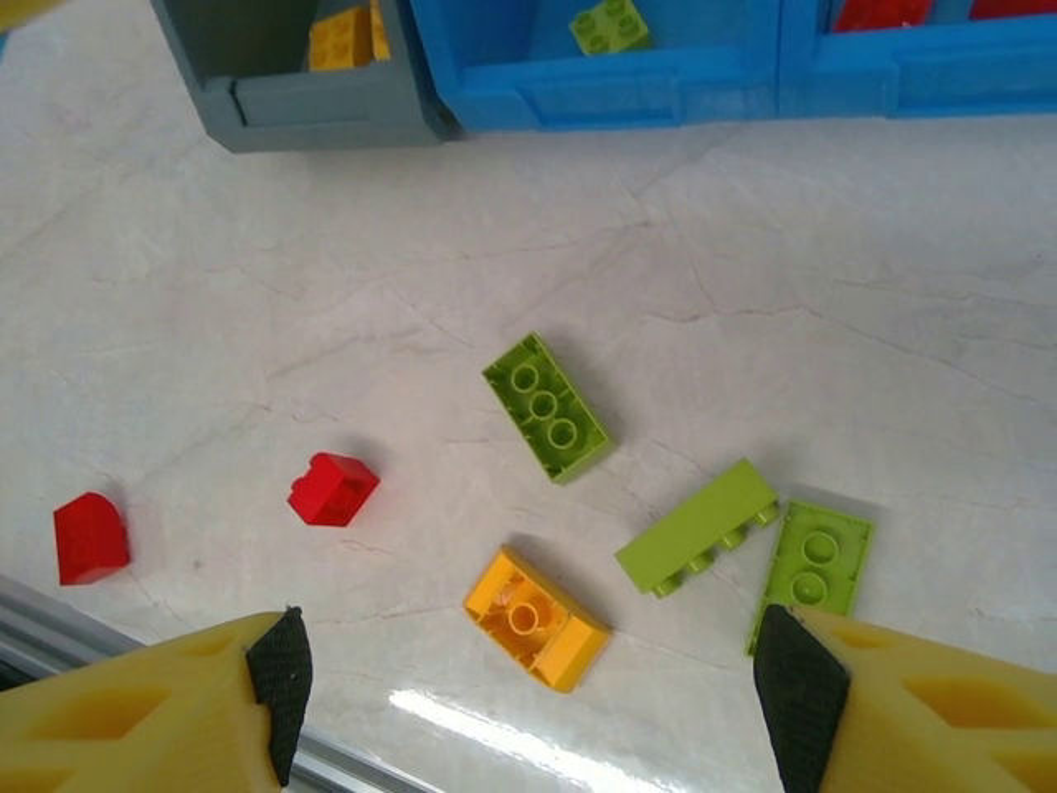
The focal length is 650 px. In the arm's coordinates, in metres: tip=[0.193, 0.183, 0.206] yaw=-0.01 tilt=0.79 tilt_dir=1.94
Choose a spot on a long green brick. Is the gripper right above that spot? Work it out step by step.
Long green brick: pixel (694, 526)
Spot straight below the gripper: (695, 597)
Offset right in the image ~ 0.005 m
Offset up in the image ~ 0.028 m
Image right, in the arm's axes = (cos(yaw), sin(yaw)) = (cos(-0.01), sin(-0.01)) = (1.000, -0.010)
Image up, in the arm's axes = (-sin(yaw), cos(yaw)) = (0.010, 1.000)
Move = offset right * image right + offset up * image up = 0.005 * (1.000, -0.010) + 0.028 * (0.010, 1.000) = (0.005, 0.028) m
New position = tip + move = (0.193, 0.183) + (0.005, 0.028) = (0.198, 0.211) m
Distance to move = sqrt(0.005**2 + 0.028**2) = 0.028 m
Lined up (within 0.02 m)? 0.028 >= 0.02, so no
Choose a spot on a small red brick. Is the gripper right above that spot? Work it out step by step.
Small red brick: pixel (331, 489)
Spot straight below the gripper: (695, 597)
Offset right in the image ~ -0.164 m
Offset up in the image ~ 0.050 m
Image right, in the arm's axes = (cos(yaw), sin(yaw)) = (cos(-0.01), sin(-0.01)) = (1.000, -0.010)
Image up, in the arm's axes = (-sin(yaw), cos(yaw)) = (0.010, 1.000)
Move = offset right * image right + offset up * image up = -0.164 * (1.000, -0.010) + 0.050 * (0.010, 1.000) = (-0.164, 0.052) m
New position = tip + move = (0.193, 0.183) + (-0.164, 0.052) = (0.029, 0.235) m
Distance to move = sqrt((-0.164)**2 + 0.052**2) = 0.172 m
Lined up (within 0.02 m)? 0.172 >= 0.02, so no
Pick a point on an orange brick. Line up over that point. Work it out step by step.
Orange brick: pixel (534, 618)
Spot straight below the gripper: (695, 597)
Offset right in the image ~ -0.068 m
Offset up in the image ~ -0.008 m
Image right, in the arm's axes = (cos(yaw), sin(yaw)) = (cos(-0.01), sin(-0.01)) = (1.000, -0.010)
Image up, in the arm's axes = (-sin(yaw), cos(yaw)) = (0.010, 1.000)
Move = offset right * image right + offset up * image up = -0.068 * (1.000, -0.010) + (-0.008) * (0.010, 1.000) = (-0.068, -0.007) m
New position = tip + move = (0.193, 0.183) + (-0.068, -0.007) = (0.125, 0.176) m
Distance to move = sqrt((-0.068)**2 + (-0.007)**2) = 0.068 m
Lined up before the move (within 0.02 m)? 0.068 >= 0.02, so no
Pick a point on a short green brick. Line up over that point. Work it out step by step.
Short green brick: pixel (811, 564)
Spot straight below the gripper: (695, 597)
Offset right in the image ~ 0.046 m
Offset up in the image ~ 0.013 m
Image right, in the arm's axes = (cos(yaw), sin(yaw)) = (cos(-0.01), sin(-0.01)) = (1.000, -0.010)
Image up, in the arm's axes = (-sin(yaw), cos(yaw)) = (0.010, 1.000)
Move = offset right * image right + offset up * image up = 0.046 * (1.000, -0.010) + 0.013 * (0.010, 1.000) = (0.046, 0.013) m
New position = tip + move = (0.193, 0.183) + (0.046, 0.013) = (0.239, 0.196) m
Distance to move = sqrt(0.046**2 + 0.013**2) = 0.048 m
Lined up before the move (within 0.02 m)? 0.048 >= 0.02, so no
